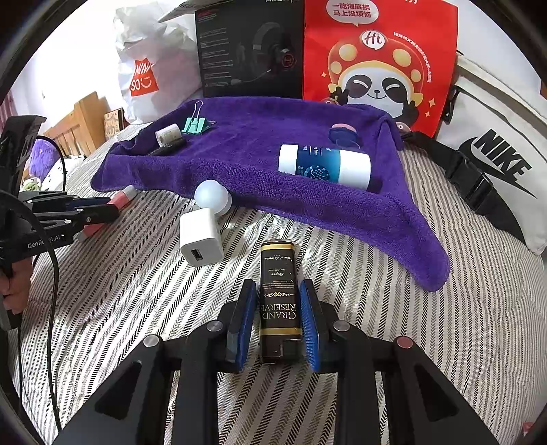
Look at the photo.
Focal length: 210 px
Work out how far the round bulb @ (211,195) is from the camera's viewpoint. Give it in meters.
0.139 meters

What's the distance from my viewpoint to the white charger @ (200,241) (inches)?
4.8 inches

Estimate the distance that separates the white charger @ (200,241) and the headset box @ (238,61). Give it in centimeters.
34.7 centimeters

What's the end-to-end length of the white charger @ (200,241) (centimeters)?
3.8 centimeters

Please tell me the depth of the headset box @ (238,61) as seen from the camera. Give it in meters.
0.276 meters

